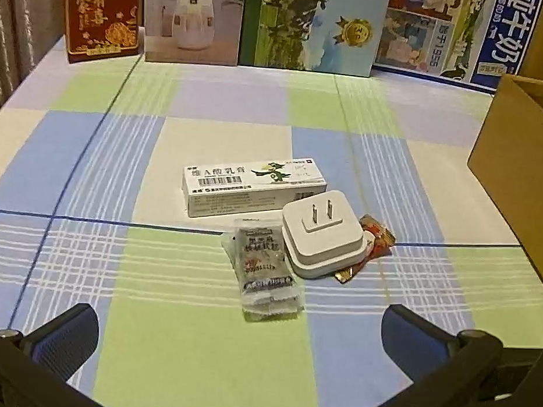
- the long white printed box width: 4.5 cm.
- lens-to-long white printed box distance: 37.5 cm.
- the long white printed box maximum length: 12.8 cm.
